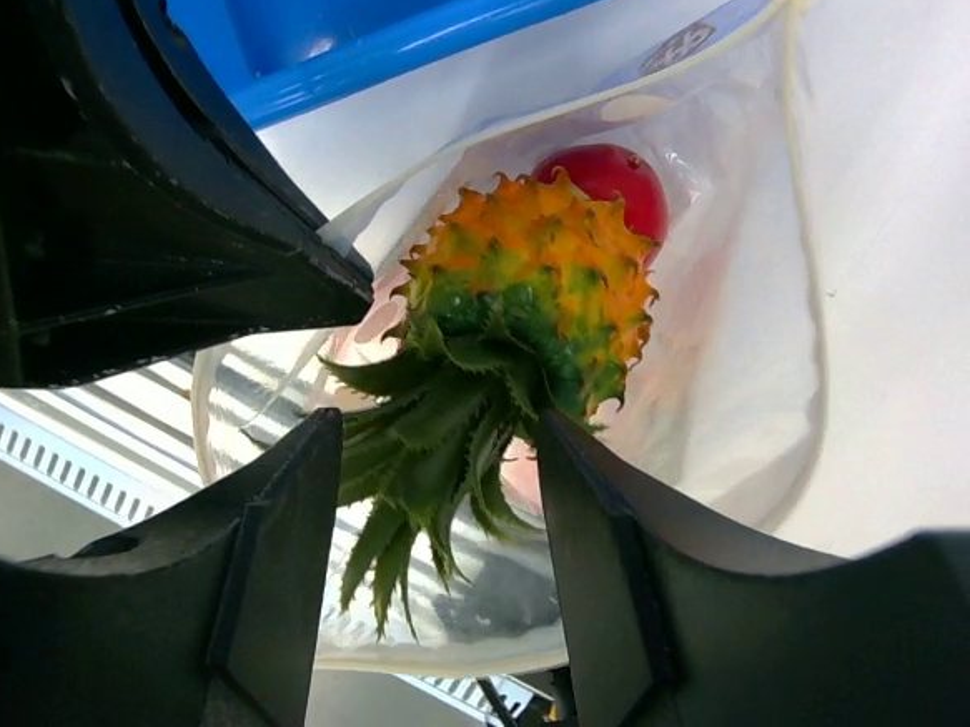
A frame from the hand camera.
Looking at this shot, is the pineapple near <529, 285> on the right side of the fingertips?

yes

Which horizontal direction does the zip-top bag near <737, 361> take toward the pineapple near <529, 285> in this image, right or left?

left

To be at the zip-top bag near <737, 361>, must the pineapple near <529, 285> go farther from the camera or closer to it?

farther

